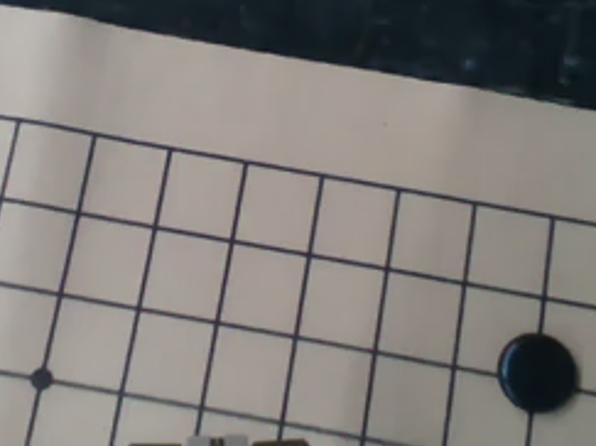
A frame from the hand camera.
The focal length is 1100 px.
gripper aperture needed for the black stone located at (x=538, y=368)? Around 0.8 inches
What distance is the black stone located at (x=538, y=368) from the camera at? Around 12.2 inches
